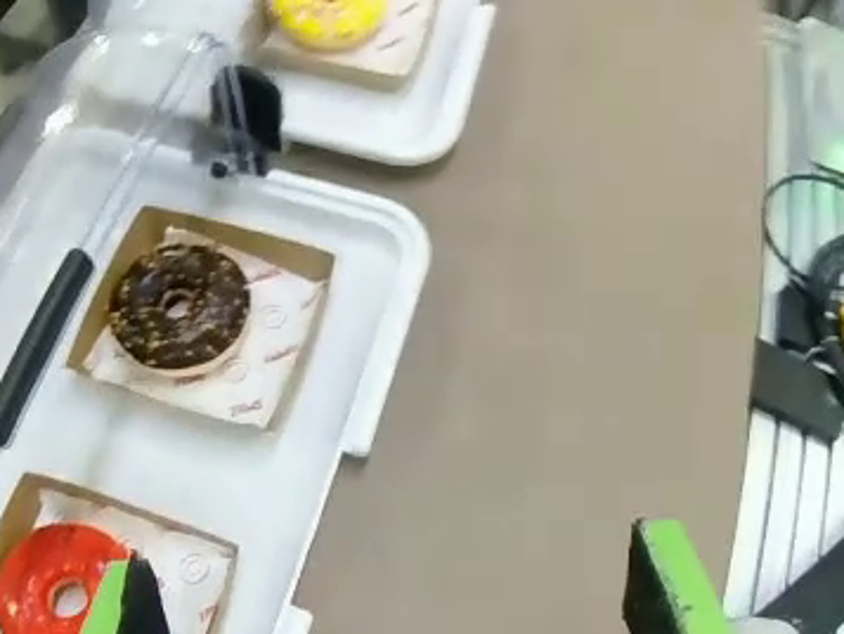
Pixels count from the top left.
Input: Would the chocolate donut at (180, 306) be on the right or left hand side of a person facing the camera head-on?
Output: Right.
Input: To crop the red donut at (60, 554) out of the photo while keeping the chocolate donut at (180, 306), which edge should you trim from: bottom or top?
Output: Bottom.
